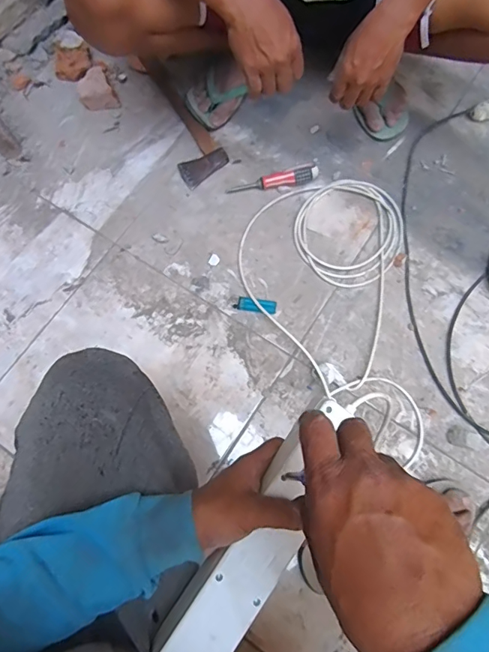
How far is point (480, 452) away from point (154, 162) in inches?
31.41

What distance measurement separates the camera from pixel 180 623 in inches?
14.68

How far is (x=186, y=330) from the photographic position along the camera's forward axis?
79.8 cm

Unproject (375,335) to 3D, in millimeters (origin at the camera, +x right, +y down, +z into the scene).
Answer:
(228, 16, 780)

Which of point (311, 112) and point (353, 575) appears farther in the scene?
point (311, 112)

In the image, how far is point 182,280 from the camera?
2.711 ft

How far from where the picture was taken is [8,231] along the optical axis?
0.860 meters

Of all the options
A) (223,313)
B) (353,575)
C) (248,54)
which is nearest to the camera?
(353,575)

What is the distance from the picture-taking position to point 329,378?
741 millimetres

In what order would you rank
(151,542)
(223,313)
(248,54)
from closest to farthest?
(151,542) < (248,54) < (223,313)

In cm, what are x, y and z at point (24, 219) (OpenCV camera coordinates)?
(-42.7, -20.7, 86.8)

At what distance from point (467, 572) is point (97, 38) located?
2.471ft

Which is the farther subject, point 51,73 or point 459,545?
point 51,73

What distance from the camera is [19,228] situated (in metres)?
0.863

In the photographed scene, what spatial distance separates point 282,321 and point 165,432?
39.8 cm

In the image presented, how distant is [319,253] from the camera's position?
0.837m

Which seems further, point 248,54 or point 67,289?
point 67,289

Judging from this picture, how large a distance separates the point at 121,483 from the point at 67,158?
0.738 meters

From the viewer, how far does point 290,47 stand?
61.1 cm

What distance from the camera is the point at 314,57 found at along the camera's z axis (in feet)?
3.152

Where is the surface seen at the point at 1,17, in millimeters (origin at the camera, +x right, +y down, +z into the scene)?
(-516, -655, 950)

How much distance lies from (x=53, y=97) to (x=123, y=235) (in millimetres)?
367

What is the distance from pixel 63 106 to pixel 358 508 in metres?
0.993
